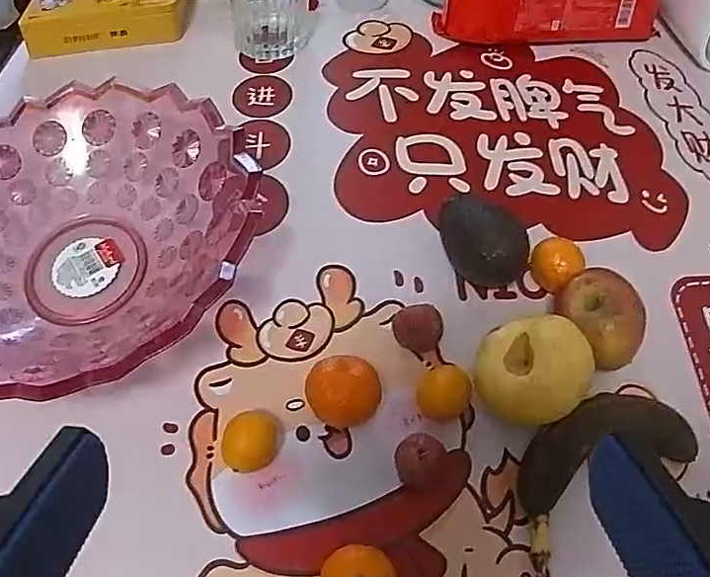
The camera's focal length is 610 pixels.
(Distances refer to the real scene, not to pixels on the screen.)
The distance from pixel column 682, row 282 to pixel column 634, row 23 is 35.9 cm.
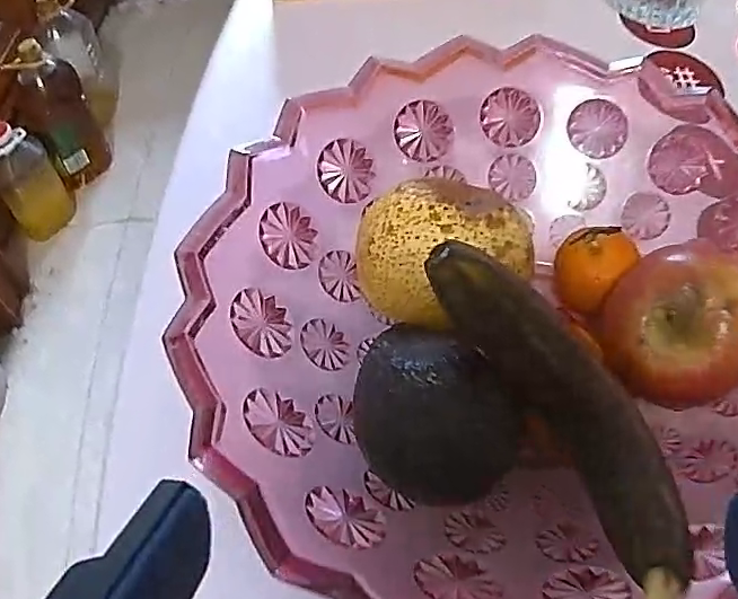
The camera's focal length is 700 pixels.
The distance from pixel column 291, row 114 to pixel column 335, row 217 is 5.0 cm.
